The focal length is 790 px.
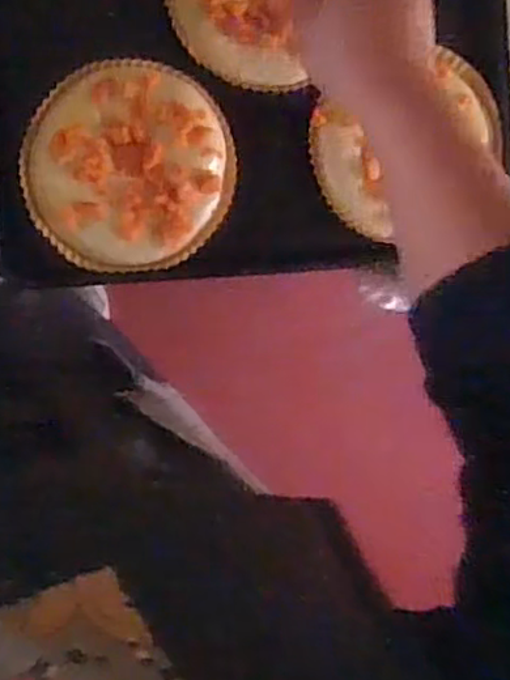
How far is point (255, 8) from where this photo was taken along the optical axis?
0.553 m

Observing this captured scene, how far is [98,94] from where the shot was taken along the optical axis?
1.733 feet

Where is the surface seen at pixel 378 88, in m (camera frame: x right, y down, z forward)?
(0.072, -0.151, 0.469)

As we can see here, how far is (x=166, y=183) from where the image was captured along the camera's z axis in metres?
0.549

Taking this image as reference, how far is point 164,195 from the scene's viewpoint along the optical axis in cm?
55.2

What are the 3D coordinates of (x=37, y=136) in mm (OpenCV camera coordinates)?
(-152, -143, 527)

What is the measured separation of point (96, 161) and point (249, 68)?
5.27 inches

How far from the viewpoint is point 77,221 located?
54.1cm

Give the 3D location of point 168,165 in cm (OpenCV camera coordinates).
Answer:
(-6.2, -12.5, 54.6)

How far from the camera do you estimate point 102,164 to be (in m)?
0.533

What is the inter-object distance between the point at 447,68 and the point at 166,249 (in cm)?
26.0

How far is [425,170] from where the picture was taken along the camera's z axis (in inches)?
18.30

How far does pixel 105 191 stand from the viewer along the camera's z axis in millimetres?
542

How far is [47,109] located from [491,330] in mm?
318

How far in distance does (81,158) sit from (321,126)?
0.597 ft

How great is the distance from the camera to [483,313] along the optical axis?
0.430 metres

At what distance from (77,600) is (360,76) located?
0.333 meters
